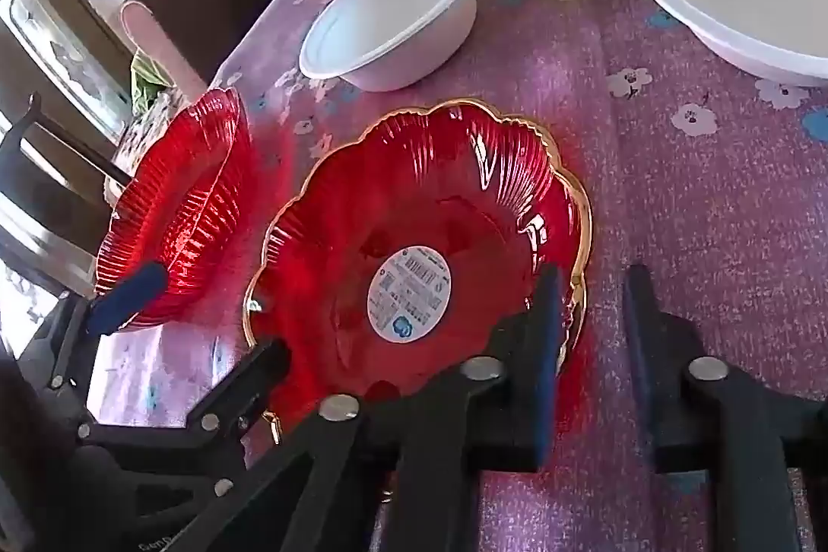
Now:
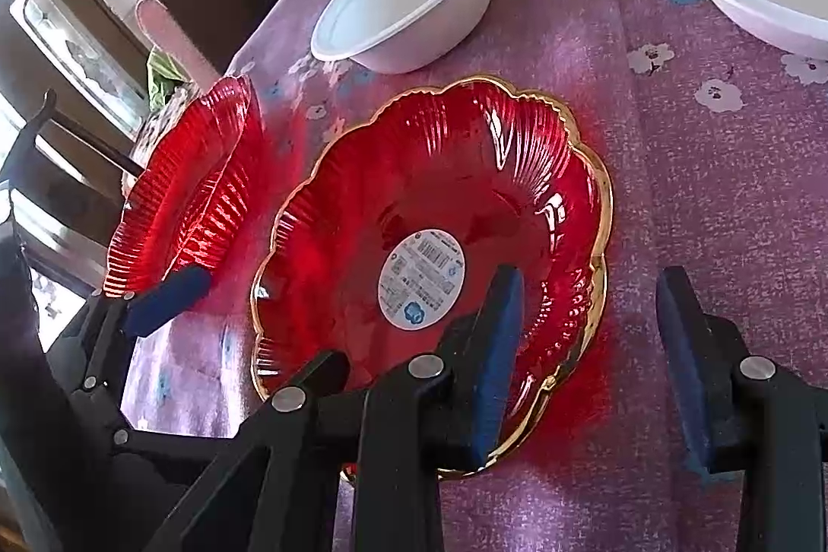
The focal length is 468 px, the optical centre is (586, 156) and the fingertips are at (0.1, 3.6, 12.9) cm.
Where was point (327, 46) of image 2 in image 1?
[315, 63]
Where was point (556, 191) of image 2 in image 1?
[537, 212]
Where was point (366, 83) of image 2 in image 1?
[353, 100]
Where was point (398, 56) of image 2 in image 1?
[384, 75]
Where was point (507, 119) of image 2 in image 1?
[491, 143]
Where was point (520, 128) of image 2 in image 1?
[503, 152]
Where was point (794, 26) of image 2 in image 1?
[765, 57]
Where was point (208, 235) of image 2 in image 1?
[197, 246]
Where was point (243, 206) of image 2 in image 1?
[232, 218]
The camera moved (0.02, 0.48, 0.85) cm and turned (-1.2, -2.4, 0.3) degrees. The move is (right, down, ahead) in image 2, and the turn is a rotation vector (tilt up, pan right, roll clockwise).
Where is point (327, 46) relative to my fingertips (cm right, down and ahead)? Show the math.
In image 1: (315, 63)
Lens distortion: too large to triangulate
Estimated depth ≈ 24.2 cm
Right of the camera ≈ -15.4 cm
Down from the camera ≈ -6.6 cm
From the fingertips = (right, down, depth) - fingertips = (-15.4, -6.6, 24.2) - (0.1, 3.6, 12.9) = (-15.5, -10.2, 11.3) cm
Between the fingers? no
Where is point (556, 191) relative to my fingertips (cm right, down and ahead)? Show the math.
In image 1: (537, 212)
Lens distortion: small
With the camera's turn undone = (537, 212) rotated by (1.2, 2.4, -0.3) degrees = (557, 202)
Parallax in y = 202 - 191 = 11 px
Pixels from centre = 202 - 156 = 46 px
Depth = (focal length × move down - pixels from centre × move ahead) / parallax = (468 × 0.48 - 46 × 0.85) / 11 = (224.64 - 39.1) / 11 = 185.54 / 11 = 16.9 cm
Right of the camera = (x - centre x) × depth / focal length = (556 - 586) × 16.9 / 468 = -1.1 cm
Down from the camera = (y - centre y) × depth / focal length = (191 - 156) × 16.9 / 468 = 1.3 cm
From the fingertips = (right, down, depth) - fingertips = (-1.1, 1.3, 16.9) - (0.1, 3.6, 12.9) = (-1.2, -2.3, 4.0) cm
Between the fingers? no
